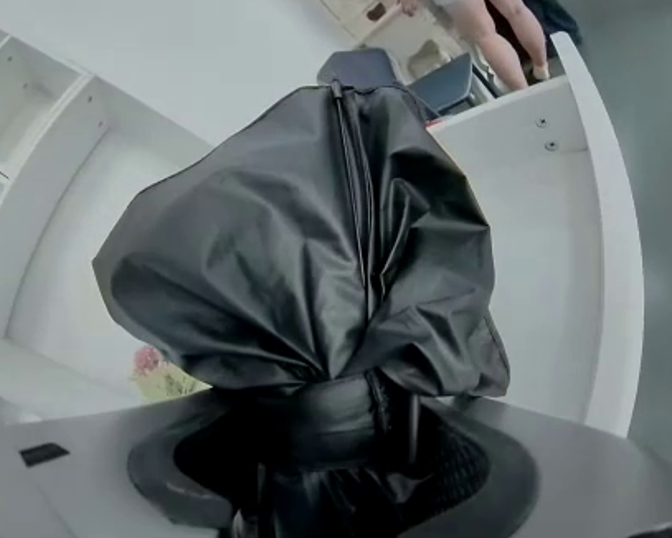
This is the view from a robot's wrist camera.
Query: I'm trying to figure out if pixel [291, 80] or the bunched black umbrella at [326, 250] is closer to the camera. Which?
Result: the bunched black umbrella at [326, 250]
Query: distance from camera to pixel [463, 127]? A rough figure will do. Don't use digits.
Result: twenty-two centimetres
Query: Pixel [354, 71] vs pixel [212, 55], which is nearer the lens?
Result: pixel [212, 55]
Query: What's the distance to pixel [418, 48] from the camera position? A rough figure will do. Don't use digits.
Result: ninety-seven centimetres
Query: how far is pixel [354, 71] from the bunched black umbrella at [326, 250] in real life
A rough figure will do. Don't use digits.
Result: one hundred twenty-seven centimetres
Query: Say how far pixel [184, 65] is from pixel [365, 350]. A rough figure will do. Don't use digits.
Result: one hundred five centimetres
